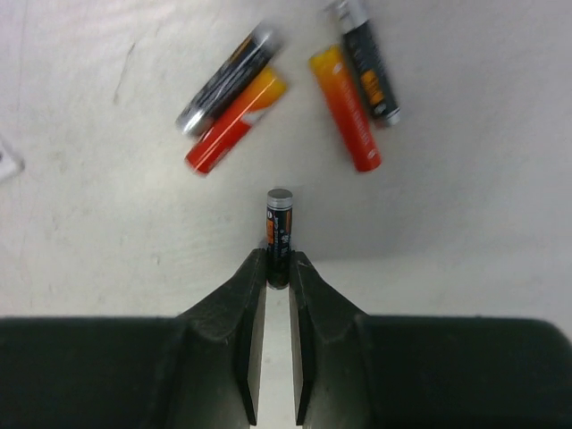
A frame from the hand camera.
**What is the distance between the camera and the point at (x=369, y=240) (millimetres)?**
About 150 millimetres.

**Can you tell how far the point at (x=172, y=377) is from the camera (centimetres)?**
About 3.6 centimetres.

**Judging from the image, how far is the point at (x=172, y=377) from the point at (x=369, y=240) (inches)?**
About 4.8 inches.

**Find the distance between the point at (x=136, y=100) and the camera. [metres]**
About 0.121 metres.

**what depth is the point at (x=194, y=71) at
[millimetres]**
About 116 millimetres.

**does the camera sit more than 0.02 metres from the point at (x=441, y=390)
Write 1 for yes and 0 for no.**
1

